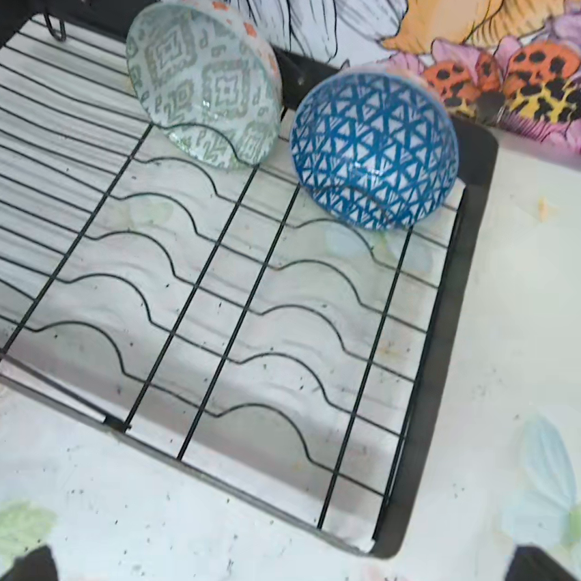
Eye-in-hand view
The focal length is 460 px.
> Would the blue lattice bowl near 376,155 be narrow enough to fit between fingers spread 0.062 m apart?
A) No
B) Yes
A
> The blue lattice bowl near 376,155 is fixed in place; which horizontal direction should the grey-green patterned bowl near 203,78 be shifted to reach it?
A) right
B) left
A
